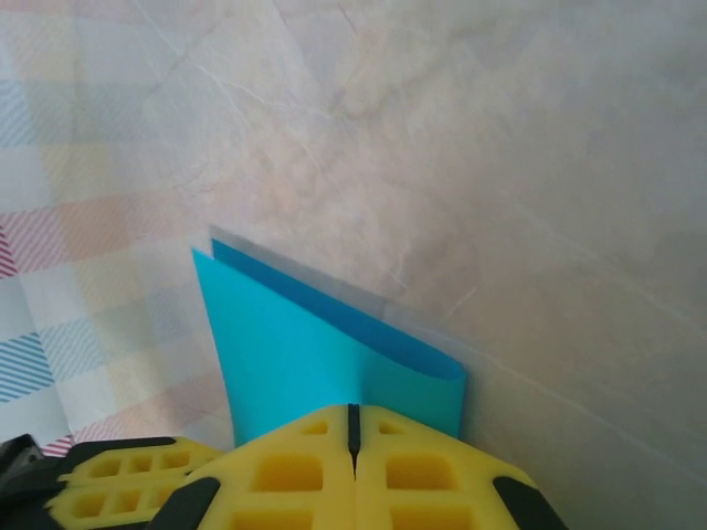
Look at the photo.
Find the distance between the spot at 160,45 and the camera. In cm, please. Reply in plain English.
The distance from the camera to the spot at 160,45 is 12.9 centimetres.
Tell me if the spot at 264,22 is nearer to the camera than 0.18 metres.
yes
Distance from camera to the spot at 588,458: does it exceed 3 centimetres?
yes
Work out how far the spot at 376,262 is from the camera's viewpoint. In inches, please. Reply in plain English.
The distance between the lens and the spot at 376,262 is 3.5 inches.
